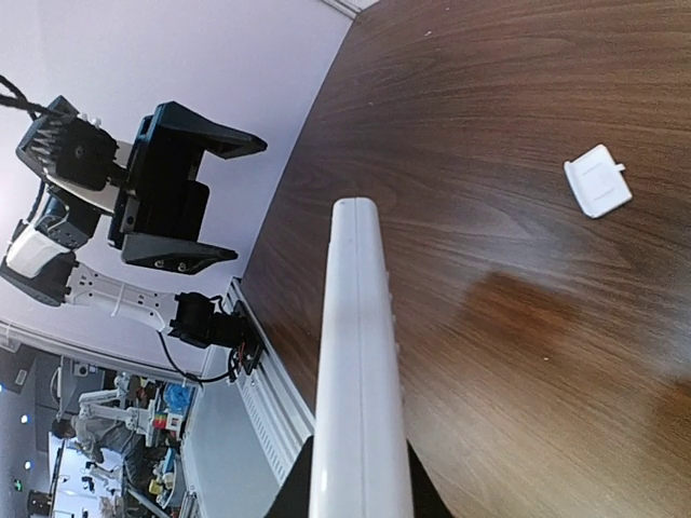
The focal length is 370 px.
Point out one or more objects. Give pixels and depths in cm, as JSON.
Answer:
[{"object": "remote", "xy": [356, 367], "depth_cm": 6.8}]

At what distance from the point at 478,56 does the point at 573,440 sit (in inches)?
14.90

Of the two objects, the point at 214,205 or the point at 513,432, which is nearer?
the point at 513,432

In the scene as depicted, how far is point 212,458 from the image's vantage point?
66.3cm

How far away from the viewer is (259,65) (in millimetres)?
743

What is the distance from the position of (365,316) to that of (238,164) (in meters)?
0.760

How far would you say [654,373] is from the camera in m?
0.150

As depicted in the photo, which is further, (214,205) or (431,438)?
(214,205)

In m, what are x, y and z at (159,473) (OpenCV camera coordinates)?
(-1.049, 1.188, 1.577)

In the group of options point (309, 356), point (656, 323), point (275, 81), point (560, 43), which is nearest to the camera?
point (656, 323)

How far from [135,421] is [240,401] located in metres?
0.970

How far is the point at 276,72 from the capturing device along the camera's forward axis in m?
0.765

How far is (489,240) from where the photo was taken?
0.931 feet

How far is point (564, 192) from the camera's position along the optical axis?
235 mm

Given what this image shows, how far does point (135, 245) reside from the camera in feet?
0.682

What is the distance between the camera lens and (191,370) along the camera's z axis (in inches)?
33.24

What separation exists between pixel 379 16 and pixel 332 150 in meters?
0.319

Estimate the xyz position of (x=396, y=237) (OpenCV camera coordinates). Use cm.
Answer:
(4.9, -2.0, 38.6)
